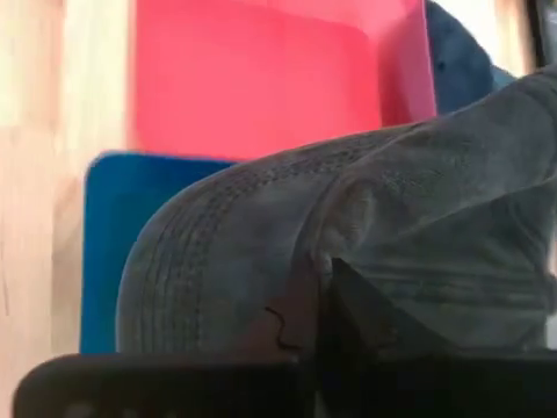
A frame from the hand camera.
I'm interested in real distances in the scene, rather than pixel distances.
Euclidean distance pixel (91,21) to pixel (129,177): 15.7 cm
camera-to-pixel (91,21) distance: 30.6 cm
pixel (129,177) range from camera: 24.3 cm
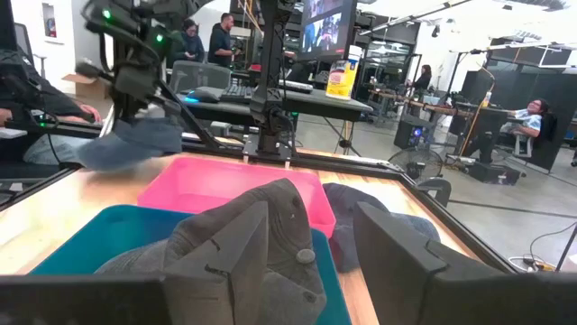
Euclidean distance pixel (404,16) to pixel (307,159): 490.1 cm
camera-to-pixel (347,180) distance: 74.8 cm
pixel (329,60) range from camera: 110.9 cm
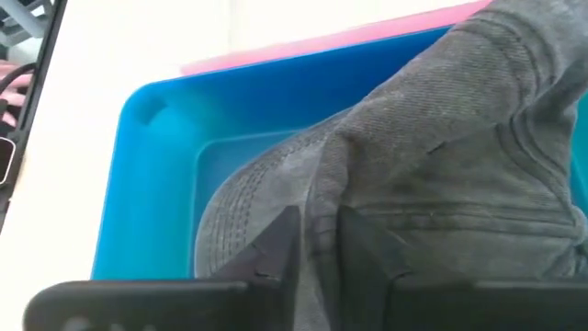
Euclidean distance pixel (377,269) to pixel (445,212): 5.7 cm
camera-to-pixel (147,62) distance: 28.4 cm
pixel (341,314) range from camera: 8.7 cm
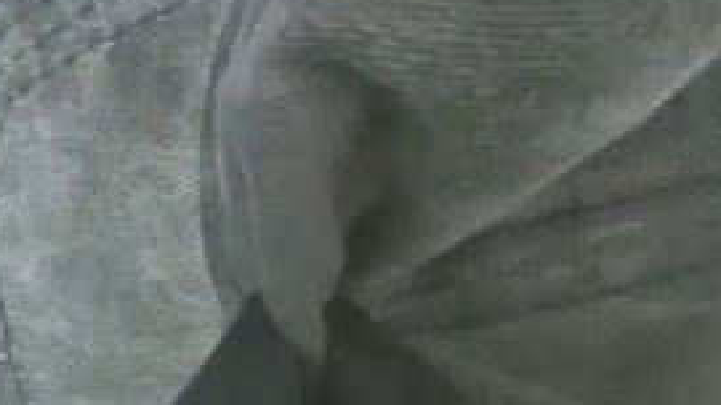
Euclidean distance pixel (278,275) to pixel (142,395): 2.8 cm
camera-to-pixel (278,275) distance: 10.5 cm
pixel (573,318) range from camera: 12.3 cm
